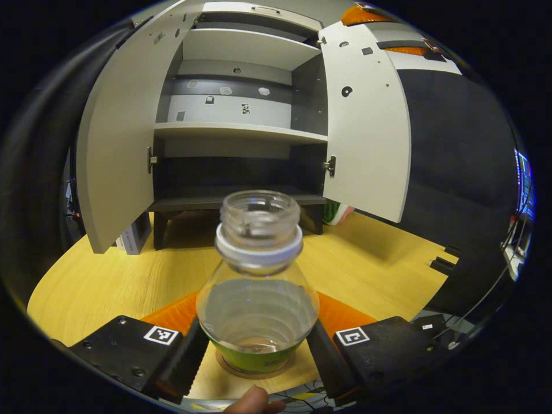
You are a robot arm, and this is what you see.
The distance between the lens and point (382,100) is 29 cm.
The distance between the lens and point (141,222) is 37 cm.
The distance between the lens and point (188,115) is 52 cm.
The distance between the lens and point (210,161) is 58 cm.
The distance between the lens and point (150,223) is 47 cm.
